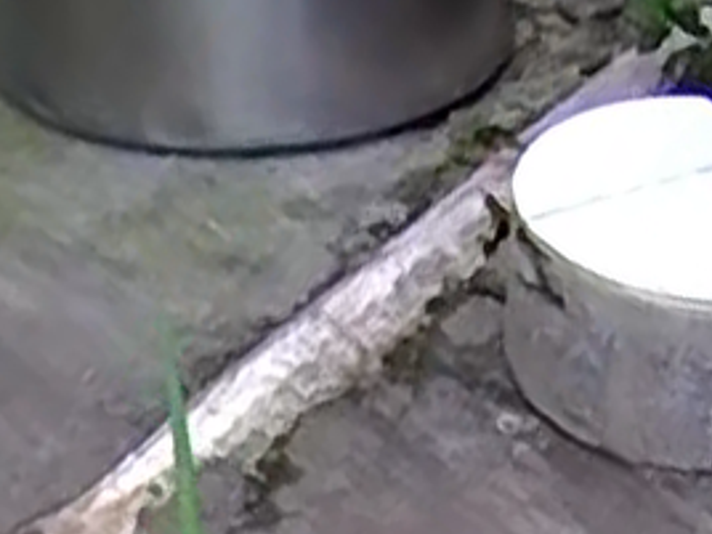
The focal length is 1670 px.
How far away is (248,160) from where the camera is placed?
1.762 meters

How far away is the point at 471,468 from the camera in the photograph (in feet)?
4.153

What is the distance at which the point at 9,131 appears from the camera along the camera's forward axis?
1.804m

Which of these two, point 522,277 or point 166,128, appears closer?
point 522,277

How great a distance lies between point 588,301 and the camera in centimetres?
120.4

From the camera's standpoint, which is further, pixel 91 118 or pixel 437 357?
pixel 91 118

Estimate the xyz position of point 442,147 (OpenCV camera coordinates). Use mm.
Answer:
(93, -129, 1802)

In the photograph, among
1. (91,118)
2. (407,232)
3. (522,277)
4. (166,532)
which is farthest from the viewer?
(91,118)

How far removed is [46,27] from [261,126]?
241 millimetres

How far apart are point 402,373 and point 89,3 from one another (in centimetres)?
58.2

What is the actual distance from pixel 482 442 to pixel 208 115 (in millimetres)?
615

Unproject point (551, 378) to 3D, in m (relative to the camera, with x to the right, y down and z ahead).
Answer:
(0.151, 0.086, 1.283)

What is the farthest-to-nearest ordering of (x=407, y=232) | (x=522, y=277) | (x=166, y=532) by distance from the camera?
1. (x=407, y=232)
2. (x=522, y=277)
3. (x=166, y=532)

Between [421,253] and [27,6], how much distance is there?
51.2 centimetres

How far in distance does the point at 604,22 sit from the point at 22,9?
2.294 feet

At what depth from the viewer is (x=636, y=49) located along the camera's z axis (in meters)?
1.996

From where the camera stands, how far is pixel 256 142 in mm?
1789

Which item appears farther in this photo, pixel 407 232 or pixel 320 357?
pixel 407 232

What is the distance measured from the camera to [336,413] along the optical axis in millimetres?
1333

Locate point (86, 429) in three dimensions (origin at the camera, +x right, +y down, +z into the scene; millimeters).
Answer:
(-209, 126, 1315)

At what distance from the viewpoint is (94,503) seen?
1215 mm

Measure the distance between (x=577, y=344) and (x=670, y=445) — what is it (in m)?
0.104

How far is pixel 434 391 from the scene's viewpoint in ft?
4.430
